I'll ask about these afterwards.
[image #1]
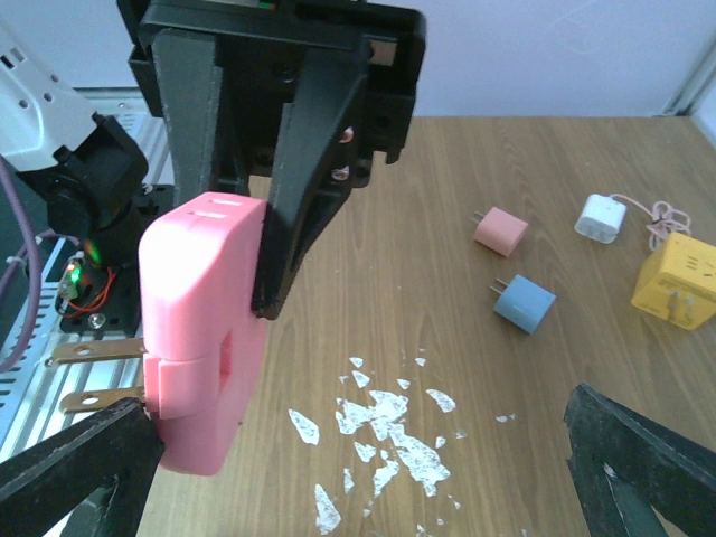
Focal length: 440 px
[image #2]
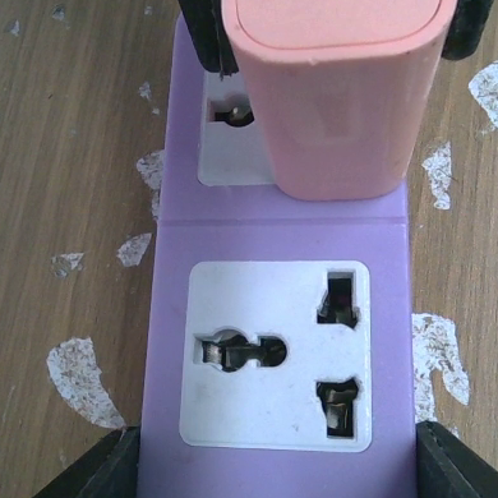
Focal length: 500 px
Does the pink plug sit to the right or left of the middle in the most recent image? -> right
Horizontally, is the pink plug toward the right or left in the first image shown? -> right
